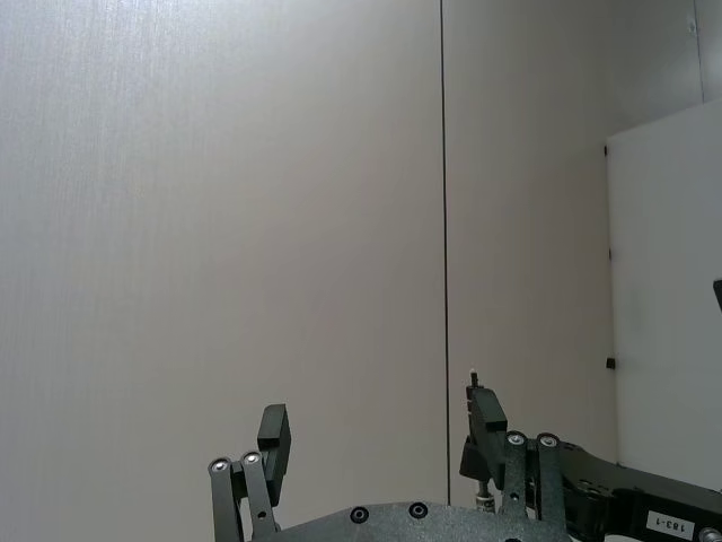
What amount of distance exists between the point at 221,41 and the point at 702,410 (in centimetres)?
86.2

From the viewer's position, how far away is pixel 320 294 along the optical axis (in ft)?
1.573

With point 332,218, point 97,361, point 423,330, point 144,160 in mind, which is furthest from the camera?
point 423,330

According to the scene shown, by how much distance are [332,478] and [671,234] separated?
2.245 ft

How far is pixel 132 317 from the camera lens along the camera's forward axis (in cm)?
37.5

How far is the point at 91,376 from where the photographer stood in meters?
0.357

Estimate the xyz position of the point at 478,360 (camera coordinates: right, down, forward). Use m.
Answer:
(0.159, 0.132, 0.606)

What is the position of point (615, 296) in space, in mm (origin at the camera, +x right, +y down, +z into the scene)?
(470, 60, 821)

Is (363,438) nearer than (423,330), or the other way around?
(363,438)

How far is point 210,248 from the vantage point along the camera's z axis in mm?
418

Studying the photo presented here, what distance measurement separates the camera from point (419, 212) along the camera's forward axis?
22.56 inches

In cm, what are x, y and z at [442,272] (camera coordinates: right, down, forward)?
(10.5, 1.1, 58.5)

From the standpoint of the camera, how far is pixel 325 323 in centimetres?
47.8

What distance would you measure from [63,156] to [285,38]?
260mm

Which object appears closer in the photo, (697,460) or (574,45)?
(697,460)

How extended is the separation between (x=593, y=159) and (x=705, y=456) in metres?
0.520

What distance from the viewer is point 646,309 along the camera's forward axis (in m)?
0.775

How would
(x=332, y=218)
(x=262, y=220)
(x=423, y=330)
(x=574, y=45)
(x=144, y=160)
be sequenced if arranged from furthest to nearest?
(x=574, y=45)
(x=423, y=330)
(x=332, y=218)
(x=262, y=220)
(x=144, y=160)

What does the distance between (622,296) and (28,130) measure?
88.8cm

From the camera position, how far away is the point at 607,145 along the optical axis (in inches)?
32.89

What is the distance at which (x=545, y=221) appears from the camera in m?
0.717

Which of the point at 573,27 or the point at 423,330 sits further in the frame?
the point at 573,27

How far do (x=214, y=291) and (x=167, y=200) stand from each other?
0.093m
